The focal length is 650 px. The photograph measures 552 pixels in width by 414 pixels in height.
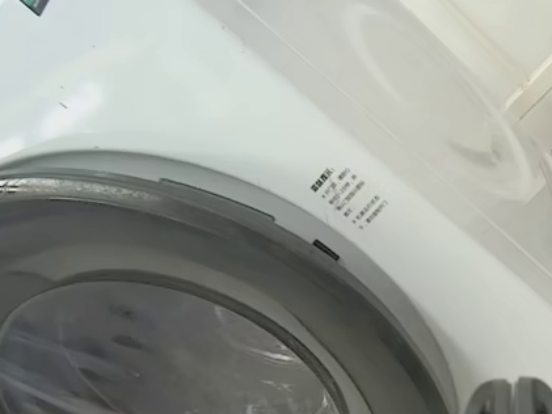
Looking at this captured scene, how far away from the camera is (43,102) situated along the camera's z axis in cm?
51.5

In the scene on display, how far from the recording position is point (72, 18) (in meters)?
0.48

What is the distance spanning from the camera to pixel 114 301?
0.58m

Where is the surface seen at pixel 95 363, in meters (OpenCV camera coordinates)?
(-0.161, 0.144, 0.644)

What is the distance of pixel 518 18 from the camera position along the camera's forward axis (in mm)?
1363

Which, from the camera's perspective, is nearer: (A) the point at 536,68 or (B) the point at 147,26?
(B) the point at 147,26

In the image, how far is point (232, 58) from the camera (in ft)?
1.52

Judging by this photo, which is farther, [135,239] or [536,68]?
[536,68]

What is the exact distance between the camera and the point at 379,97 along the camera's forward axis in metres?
0.56

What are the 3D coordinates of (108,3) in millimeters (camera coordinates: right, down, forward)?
(-95, -119, 474)

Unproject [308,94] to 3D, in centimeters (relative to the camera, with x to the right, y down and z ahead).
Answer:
(2.3, -7.3, 46.7)

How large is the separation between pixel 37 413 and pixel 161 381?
12.2 centimetres

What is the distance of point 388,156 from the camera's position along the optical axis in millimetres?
476

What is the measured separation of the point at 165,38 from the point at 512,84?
43.25 inches

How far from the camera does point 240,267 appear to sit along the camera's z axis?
47.1 centimetres

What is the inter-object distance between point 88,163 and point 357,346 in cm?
21.7

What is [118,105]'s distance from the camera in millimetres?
499

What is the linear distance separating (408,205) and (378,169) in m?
0.03

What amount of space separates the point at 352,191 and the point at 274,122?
67 millimetres

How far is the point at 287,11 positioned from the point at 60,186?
0.691 feet
